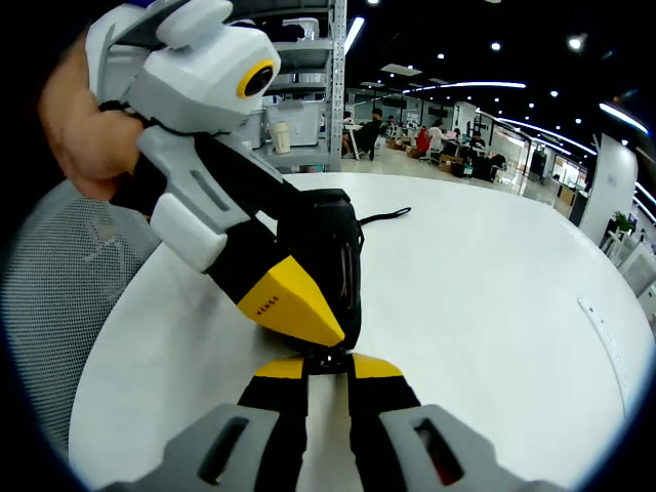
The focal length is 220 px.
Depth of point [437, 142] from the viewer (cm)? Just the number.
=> 375.3
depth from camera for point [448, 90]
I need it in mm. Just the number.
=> 4007
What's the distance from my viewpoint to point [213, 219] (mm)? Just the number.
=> 68
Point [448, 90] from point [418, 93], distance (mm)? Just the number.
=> 884
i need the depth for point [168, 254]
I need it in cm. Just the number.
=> 21.2
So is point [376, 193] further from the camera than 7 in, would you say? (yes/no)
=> yes
